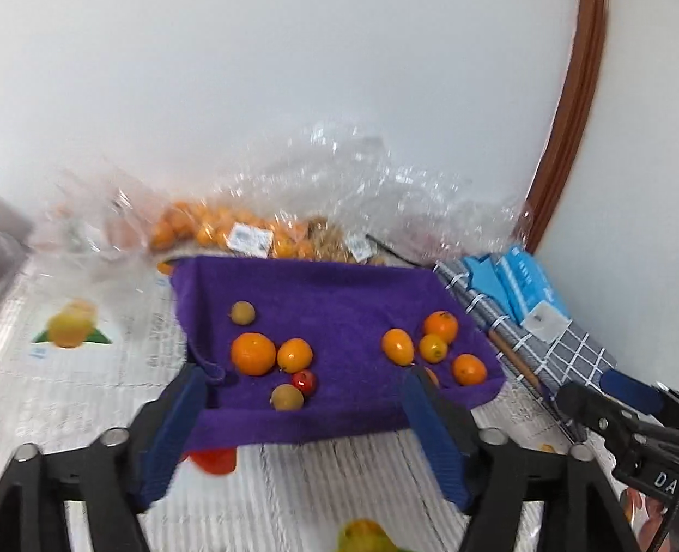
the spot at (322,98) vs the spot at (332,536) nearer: spot at (332,536)
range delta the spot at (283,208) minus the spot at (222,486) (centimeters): 27
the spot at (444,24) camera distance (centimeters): 43
